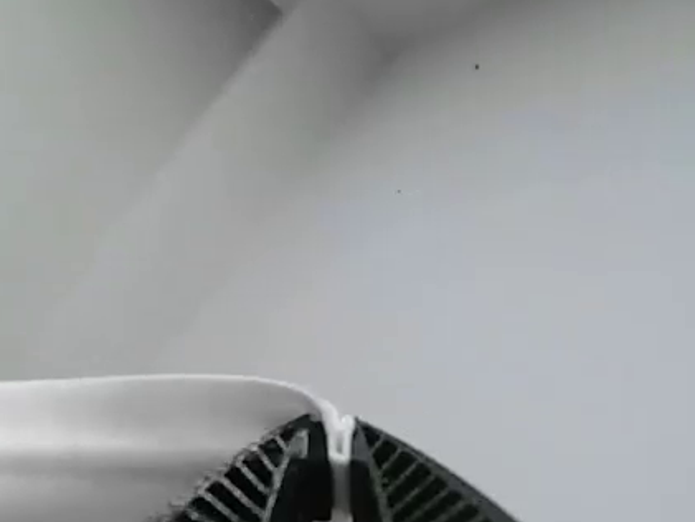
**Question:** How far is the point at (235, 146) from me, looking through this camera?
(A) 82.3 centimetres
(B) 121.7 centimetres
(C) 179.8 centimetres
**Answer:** B

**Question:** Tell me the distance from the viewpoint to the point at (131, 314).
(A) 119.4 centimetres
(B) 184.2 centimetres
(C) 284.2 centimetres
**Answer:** A

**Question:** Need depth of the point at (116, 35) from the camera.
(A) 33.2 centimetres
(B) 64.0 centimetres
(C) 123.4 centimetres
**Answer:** C

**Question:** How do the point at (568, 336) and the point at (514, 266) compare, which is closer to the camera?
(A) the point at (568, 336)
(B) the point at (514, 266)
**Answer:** A

